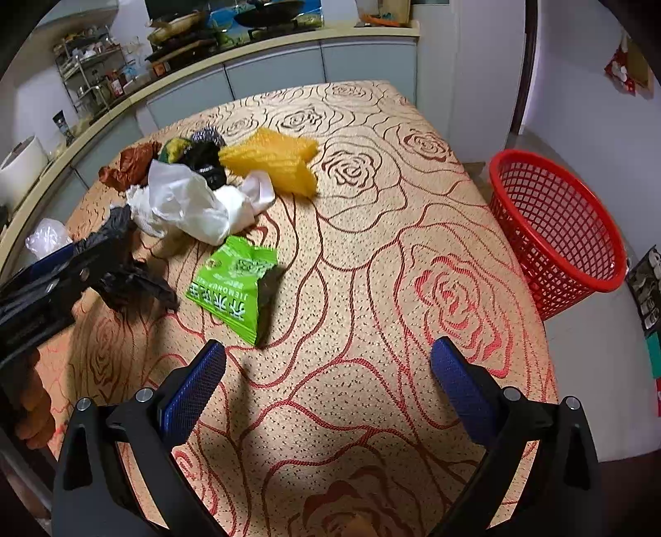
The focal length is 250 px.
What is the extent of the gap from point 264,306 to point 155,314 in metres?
0.090

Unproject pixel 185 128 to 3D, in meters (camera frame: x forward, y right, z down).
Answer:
(0.377, -0.277, -0.277)

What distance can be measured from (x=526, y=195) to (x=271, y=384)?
0.386 metres

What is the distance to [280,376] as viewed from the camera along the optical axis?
0.410 feet

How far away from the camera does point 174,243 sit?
0.192 meters

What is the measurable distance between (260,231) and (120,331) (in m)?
0.144

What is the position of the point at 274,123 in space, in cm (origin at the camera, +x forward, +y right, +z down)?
(29.8, -7.3, -20.0)

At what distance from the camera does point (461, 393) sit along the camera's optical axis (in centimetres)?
7.8

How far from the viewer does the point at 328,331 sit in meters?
0.136

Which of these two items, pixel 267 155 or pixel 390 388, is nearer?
pixel 390 388

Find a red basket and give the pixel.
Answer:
(558, 231)

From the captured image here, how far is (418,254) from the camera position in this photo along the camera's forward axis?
0.513 feet

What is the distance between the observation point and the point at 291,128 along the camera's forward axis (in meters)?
0.280

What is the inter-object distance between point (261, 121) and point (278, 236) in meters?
0.242

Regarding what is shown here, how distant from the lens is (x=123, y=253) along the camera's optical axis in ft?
0.425

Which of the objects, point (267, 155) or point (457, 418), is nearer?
point (457, 418)

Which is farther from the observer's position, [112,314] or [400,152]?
[400,152]

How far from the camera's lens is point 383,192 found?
193 millimetres
